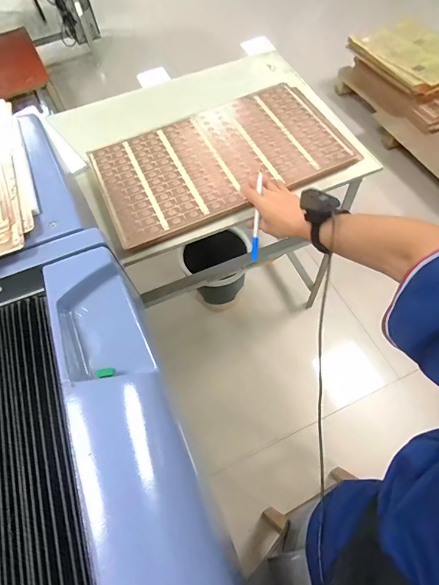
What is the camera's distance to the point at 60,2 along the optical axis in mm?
1874

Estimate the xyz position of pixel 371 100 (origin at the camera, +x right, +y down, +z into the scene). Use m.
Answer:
(0.750, -0.951, 1.654)

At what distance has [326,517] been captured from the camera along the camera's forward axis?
443 millimetres

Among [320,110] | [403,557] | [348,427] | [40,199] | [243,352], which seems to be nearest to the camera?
[403,557]

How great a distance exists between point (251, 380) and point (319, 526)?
2.590 ft

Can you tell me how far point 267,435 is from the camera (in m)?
1.14

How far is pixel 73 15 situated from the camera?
1.93 meters

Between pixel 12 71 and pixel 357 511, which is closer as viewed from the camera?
pixel 357 511

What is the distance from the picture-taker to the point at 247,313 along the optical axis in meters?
1.35

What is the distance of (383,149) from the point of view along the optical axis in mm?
1722

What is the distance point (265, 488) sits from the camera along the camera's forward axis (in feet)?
3.51

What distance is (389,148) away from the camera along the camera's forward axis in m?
1.68

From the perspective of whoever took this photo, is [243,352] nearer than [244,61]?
No

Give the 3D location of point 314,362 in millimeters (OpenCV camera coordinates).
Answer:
(368, 269, 1291)

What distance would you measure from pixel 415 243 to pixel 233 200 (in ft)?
1.26

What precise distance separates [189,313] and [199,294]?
9.8cm

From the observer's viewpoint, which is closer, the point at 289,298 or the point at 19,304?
the point at 19,304

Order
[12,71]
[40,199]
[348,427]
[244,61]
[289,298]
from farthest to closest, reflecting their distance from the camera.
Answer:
[12,71] > [289,298] > [348,427] > [244,61] > [40,199]

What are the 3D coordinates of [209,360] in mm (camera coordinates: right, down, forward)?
(-35, 244, 1200)

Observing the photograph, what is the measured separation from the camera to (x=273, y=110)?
0.78 metres

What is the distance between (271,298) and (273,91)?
779mm

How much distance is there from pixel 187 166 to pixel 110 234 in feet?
0.72

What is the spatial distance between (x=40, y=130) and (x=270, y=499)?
1143 mm
